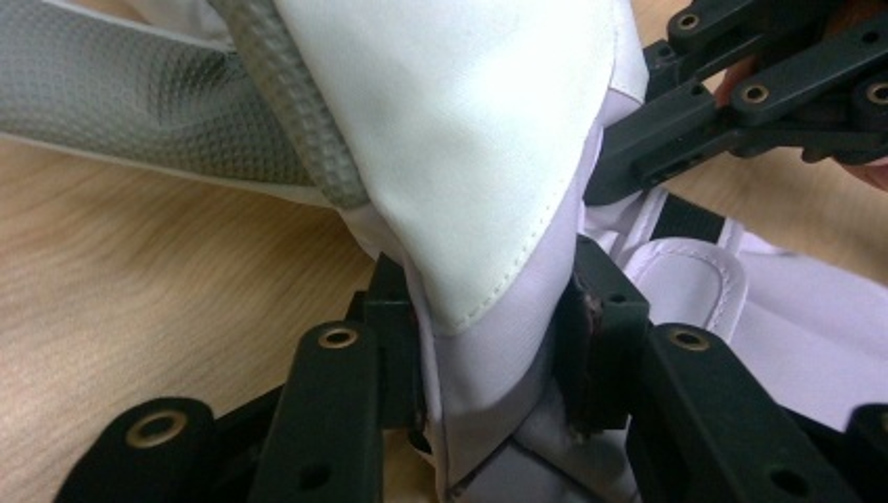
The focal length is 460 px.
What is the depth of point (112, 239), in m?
0.115
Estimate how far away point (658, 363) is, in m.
0.064
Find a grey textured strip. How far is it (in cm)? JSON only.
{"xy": [116, 91], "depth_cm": 10.0}
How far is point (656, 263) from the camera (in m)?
0.092
